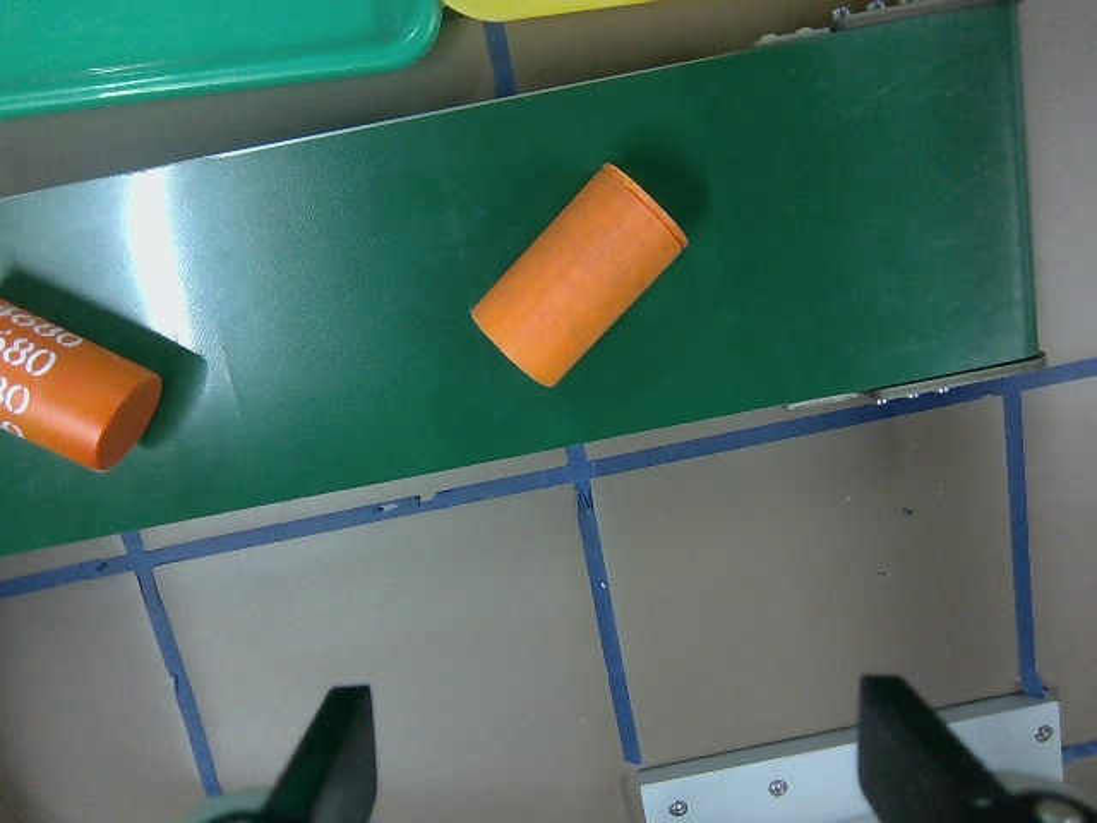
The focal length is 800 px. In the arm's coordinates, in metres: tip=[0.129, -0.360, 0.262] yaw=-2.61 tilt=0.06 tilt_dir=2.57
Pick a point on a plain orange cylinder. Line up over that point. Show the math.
Plain orange cylinder: at (607, 247)
Spot straight below the gripper: (561, 437)
Offset right in the picture ≈ 0.016 m
Offset up in the picture ≈ 0.095 m
Picture right, in the arm's axes = (cos(yaw), sin(yaw)) = (cos(-2.61), sin(-2.61)) = (-0.862, -0.507)
Picture up, in the arm's axes = (-sin(yaw), cos(yaw)) = (0.507, -0.862)
Move = offset right × picture right + offset up × picture up = 0.016 × (-0.862, -0.507) + 0.095 × (0.507, -0.862) = (0.034, -0.090) m
New position = tip + move = (0.129, -0.360) + (0.034, -0.090) = (0.163, -0.450) m
Distance to move = √(0.034² + (-0.090)²) = 0.096 m
Lined up before moving (within 0.02 m)? 0.096 ≥ 0.02, so no
